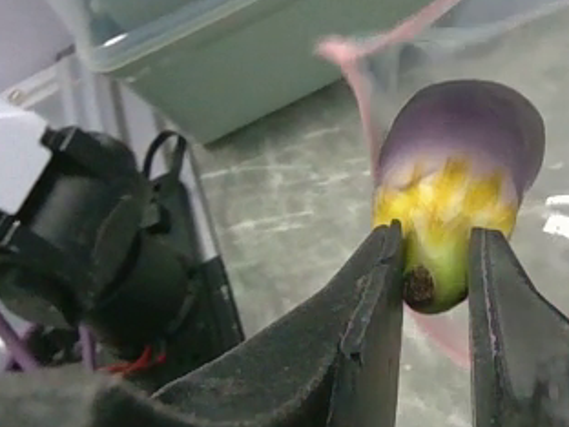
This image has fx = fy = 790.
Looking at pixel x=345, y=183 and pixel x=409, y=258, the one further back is pixel x=345, y=183.
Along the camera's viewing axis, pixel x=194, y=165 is 23 inches out.
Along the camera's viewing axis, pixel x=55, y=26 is 28 inches out.
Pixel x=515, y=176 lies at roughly 7 inches from the camera.
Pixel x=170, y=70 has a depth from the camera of 20 inches.
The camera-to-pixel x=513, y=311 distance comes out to 4 inches.
